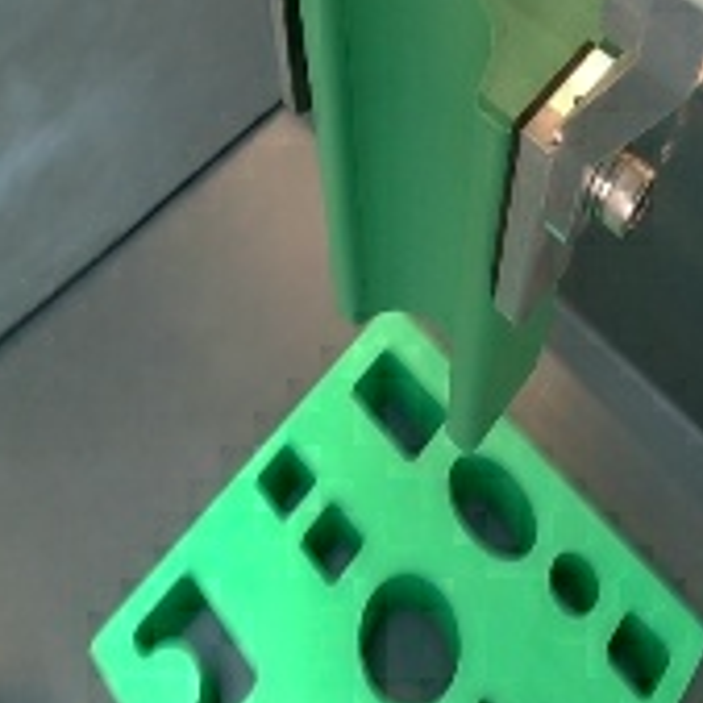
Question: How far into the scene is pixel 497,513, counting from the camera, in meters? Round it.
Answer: 0.41 meters

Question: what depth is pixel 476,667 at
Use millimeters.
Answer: 330 millimeters

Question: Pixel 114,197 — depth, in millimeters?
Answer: 511 millimeters

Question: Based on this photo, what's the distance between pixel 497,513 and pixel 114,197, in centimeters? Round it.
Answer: 34 centimeters

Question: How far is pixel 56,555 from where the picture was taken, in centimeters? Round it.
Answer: 42 centimeters

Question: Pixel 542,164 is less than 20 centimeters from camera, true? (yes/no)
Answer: Yes

